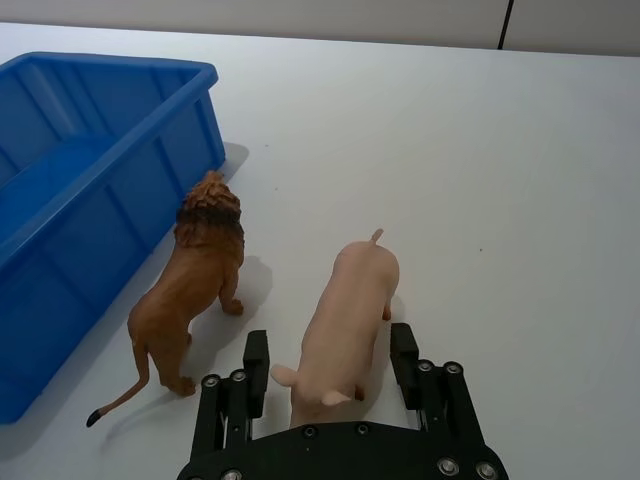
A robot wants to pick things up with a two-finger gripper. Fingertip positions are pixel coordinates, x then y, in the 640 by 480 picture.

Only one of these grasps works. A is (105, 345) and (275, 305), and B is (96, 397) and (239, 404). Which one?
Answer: A

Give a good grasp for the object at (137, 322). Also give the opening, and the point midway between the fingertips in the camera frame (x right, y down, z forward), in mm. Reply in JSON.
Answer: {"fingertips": [[144, 251], [259, 284]], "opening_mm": 66, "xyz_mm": [-57, 13, 189]}

